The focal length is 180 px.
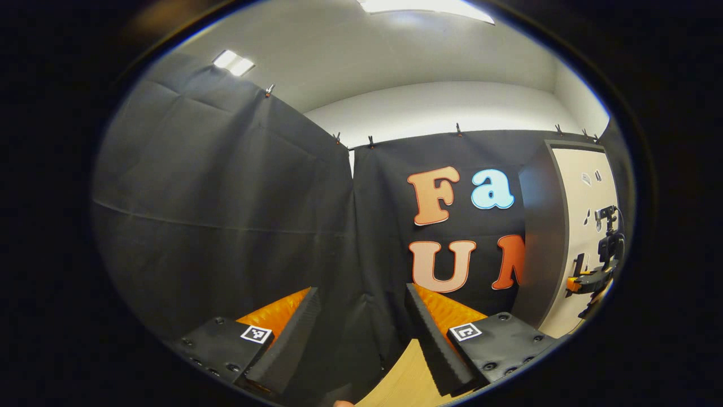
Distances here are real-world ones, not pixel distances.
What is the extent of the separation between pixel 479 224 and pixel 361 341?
96.9cm

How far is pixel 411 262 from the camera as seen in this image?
35.84 inches

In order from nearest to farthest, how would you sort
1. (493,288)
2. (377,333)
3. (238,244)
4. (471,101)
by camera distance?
(238,244) → (493,288) → (377,333) → (471,101)

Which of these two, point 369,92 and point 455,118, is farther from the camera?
point 369,92

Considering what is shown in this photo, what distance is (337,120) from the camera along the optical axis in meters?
2.127

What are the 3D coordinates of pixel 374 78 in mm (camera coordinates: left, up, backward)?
(-155, 1808, -1724)

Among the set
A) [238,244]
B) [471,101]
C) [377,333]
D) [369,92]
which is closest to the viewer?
[238,244]

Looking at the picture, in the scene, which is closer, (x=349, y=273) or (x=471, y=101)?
(x=349, y=273)

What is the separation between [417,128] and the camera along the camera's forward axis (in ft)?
5.085

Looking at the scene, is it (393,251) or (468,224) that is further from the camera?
(393,251)

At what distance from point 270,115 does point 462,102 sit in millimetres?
1818

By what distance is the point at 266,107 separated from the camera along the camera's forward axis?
51.3 cm

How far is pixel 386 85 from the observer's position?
185.3 centimetres

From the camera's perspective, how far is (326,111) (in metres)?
2.288

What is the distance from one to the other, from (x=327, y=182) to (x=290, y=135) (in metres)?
0.317

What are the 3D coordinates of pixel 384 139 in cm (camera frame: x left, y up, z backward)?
(-15.8, 51.5, -115.1)

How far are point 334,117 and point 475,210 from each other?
2176 mm

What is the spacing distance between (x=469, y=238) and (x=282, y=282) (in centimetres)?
84.5

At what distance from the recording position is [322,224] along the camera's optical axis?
0.777 meters

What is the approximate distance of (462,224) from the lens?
0.801 m

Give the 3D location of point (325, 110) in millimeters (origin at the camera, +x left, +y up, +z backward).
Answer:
(535, 1601, -2297)

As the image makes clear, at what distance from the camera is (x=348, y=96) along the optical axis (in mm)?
2118

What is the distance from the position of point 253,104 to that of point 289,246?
0.595m
